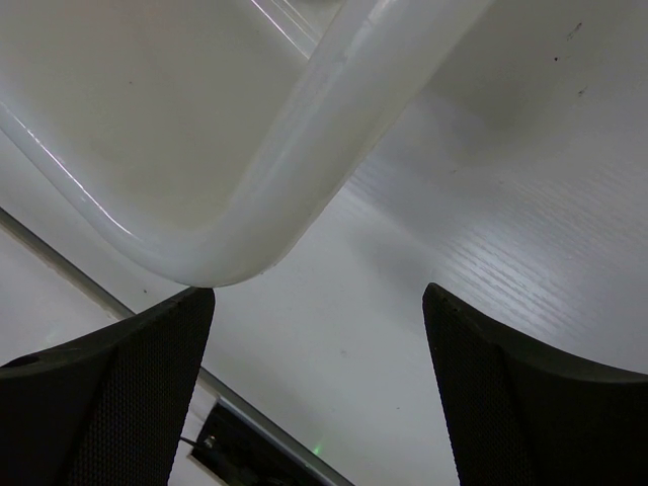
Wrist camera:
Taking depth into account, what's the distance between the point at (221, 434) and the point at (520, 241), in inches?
12.3 in.
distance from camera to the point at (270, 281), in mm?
273 mm.
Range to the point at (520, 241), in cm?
19.2 cm.
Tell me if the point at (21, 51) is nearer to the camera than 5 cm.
No.
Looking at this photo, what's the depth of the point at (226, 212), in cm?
9.2 cm.
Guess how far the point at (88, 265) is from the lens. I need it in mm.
361 mm.
